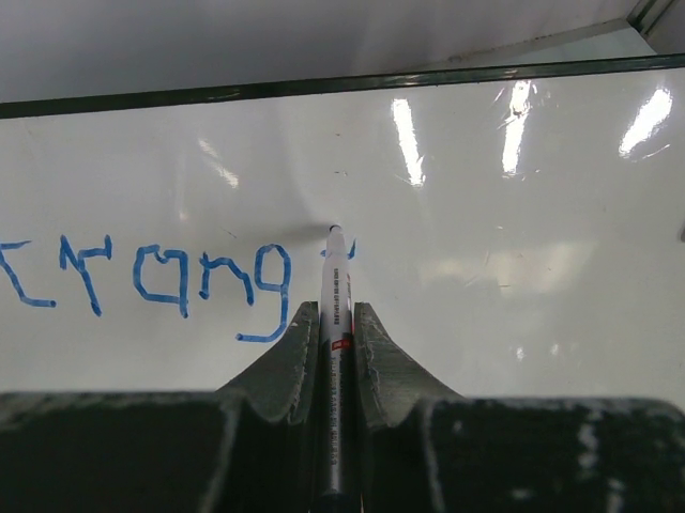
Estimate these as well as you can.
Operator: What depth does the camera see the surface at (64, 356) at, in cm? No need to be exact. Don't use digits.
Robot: twenty-one centimetres
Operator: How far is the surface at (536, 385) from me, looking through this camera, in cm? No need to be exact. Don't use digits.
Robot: twenty-five centimetres
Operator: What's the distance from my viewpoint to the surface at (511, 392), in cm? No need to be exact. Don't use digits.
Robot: twenty-five centimetres
